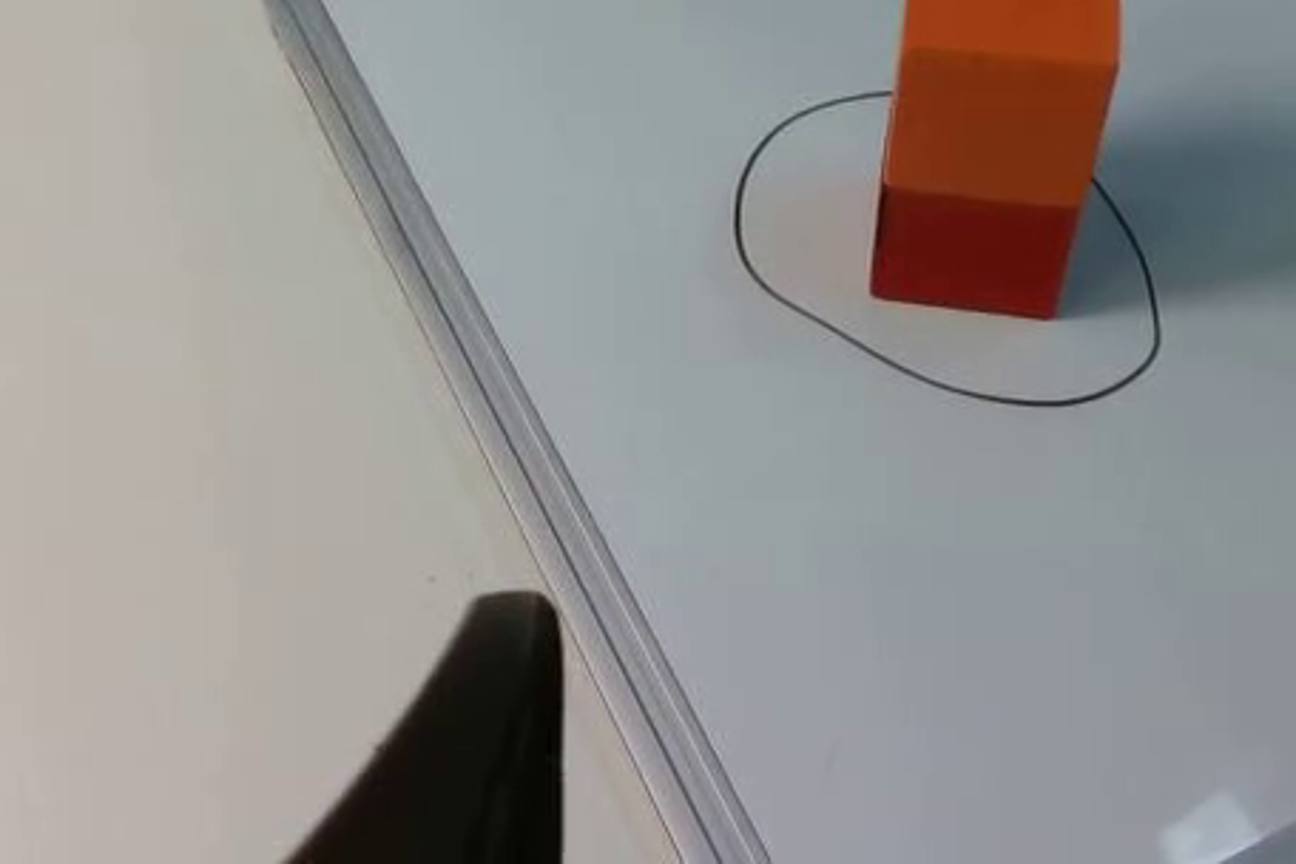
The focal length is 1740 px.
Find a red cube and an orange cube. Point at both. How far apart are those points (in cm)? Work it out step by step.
Red cube: at (979, 245), depth ≈ 45.1 cm
Orange cube: at (1007, 55), depth ≈ 39.9 cm
Offset across the image ≈ 4.5 cm
Depth offset = 45.1 - 39.9 = 5.2 cm
Distance = √(offset across the image² + depth offset²) = √(4.5² + 5.2²) = 6.9 cm
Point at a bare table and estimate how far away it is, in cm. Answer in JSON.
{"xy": [44, 299], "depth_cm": 50.1}
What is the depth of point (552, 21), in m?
0.562
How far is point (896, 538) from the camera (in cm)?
43.0
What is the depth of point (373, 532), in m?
0.444
